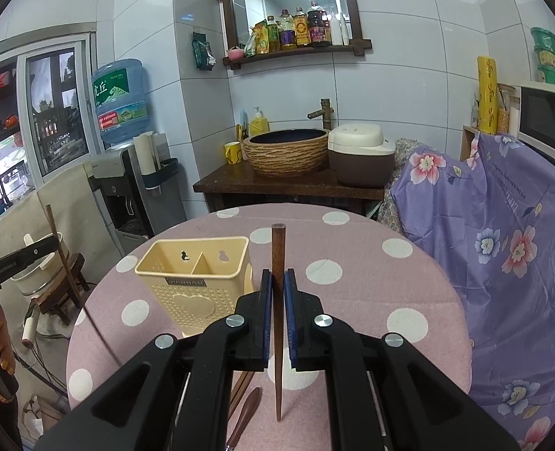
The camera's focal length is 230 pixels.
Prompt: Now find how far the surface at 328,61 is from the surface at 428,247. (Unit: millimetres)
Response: About 950mm, straight-line.

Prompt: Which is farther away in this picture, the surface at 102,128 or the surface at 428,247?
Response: The surface at 102,128, I'd say.

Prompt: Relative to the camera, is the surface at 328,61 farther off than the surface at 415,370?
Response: yes

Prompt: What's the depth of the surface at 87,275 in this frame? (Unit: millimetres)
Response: Approximately 869mm.

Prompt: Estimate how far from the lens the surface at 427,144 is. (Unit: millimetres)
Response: Its depth is about 949mm.

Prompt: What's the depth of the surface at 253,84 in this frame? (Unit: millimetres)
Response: Estimated at 1081mm.

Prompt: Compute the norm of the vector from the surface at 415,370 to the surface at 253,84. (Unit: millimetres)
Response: Somewhere around 1323mm.

